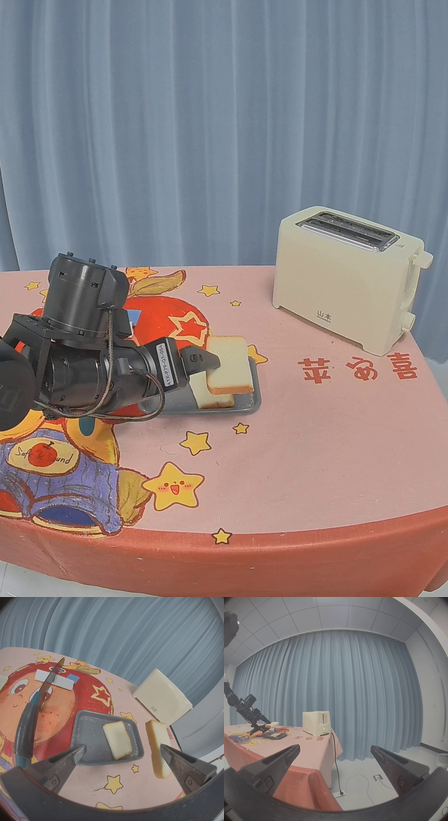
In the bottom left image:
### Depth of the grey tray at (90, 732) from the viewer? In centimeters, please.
14.7cm

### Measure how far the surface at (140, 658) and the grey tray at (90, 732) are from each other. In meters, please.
0.951m

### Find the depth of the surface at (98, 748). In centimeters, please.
13.3cm

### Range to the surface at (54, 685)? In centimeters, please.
18.0cm

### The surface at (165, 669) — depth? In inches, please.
32.3in

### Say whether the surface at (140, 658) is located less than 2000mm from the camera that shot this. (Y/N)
Y

